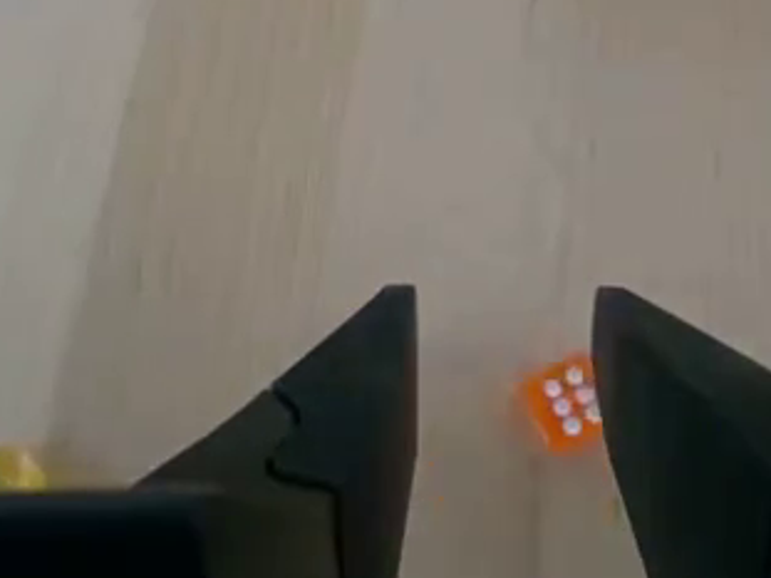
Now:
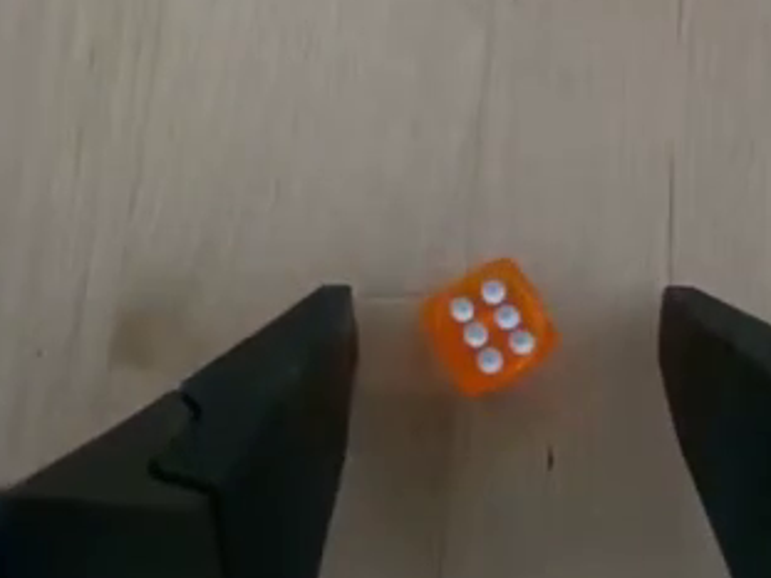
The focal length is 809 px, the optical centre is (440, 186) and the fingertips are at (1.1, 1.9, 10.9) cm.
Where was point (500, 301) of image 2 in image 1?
[579, 382]
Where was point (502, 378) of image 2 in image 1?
[580, 440]
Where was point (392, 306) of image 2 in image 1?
[500, 384]
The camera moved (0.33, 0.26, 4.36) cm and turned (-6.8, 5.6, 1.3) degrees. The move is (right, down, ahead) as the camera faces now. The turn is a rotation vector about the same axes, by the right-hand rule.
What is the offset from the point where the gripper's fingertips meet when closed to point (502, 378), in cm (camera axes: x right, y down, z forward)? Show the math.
Match in image 1: (580, 440)
Lens distortion: small
Corrected for the turn = (580, 440) rotated by (6.8, -5.6, -1.3) degrees = (501, 333)
Parallax in y = 333 - 378 = -45 px
Pixels from centre = 333 - 186 = 147 px
Depth = (focal length * move down - pixels from centre * move ahead) / parallax = (809 * 0.26 - 147 * 4.36) / (-45) = (210.34 - 640.92) / (-45) = -430.58 / (-45) = 9.6 cm
Right of the camera = (x - centre x) * depth / focal length = (502 - 440) * 9.6 / 809 = 0.7 cm
Down from the camera = (y - centre y) * depth / focal length = (378 - 186) * 9.6 / 809 = 2.3 cm
Offset = (right, down, depth) - fingertips = (0.7, 2.3, 9.6) - (1.1, 1.9, 10.9) = (-0.4, 0.4, -1.3) cm
Between the fingers? yes
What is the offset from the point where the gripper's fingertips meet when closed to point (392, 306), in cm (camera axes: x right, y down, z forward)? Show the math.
Match in image 1: (500, 384)
Lens distortion: small
Corrected for the turn = (500, 384) rotated by (6.8, -5.6, -1.3) degrees = (424, 284)
Parallax in x = 424 - 392 = 32 px
Pixels from centre = 424 - 440 = -16 px
Depth = (focal length * move right - pixels from centre * move ahead) / parallax = (809 * 0.33 - (-16) * 4.36) / 32 = (266.97 - (-69.76)) / 32 = 336.73 / 32 = 10.5 cm
Right of the camera = (x - centre x) * depth / focal length = (392 - 440) * 10.5 / 809 = -0.6 cm
Down from the camera = (y - centre y) * depth / focal length = (306 - 186) * 10.5 / 809 = 1.6 cm
Offset = (right, down, depth) - fingertips = (-0.6, 1.6, 10.5) - (1.1, 1.9, 10.9) = (-1.7, -0.3, -0.4) cm
Between the fingers? yes
